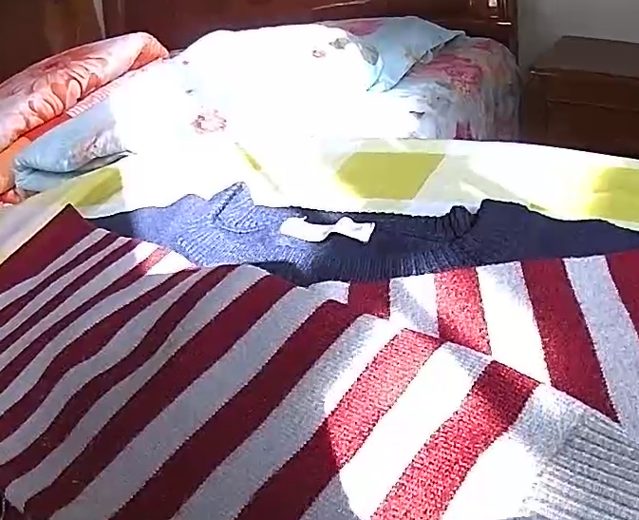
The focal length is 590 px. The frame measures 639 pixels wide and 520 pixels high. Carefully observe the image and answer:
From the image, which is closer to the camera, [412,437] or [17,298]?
[412,437]

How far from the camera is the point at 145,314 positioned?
23.2cm

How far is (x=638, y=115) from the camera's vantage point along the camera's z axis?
1.101 meters

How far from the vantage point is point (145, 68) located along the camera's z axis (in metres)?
1.326

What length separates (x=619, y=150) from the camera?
116.3 centimetres

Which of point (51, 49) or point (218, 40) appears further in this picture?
point (51, 49)

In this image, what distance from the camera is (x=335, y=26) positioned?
1340 mm

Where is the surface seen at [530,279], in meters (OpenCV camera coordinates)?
(0.073, 0.006, 0.195)

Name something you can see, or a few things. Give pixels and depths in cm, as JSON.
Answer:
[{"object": "navy collar", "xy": [399, 240], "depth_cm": 24.4}, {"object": "nightstand", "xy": [636, 103], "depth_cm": 109.3}]

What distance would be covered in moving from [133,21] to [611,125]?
1696 millimetres

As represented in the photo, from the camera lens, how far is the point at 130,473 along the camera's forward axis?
6.25 inches

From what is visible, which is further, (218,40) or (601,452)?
(218,40)

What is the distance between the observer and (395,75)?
117.7 centimetres

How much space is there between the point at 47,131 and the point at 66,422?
105.3 centimetres

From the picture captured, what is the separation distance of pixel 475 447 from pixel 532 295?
2.70 inches

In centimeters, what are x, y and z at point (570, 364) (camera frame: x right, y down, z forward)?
(7.3, 2.9, 15.8)

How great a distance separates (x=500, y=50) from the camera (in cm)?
135.6

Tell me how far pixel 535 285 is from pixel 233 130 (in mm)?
735
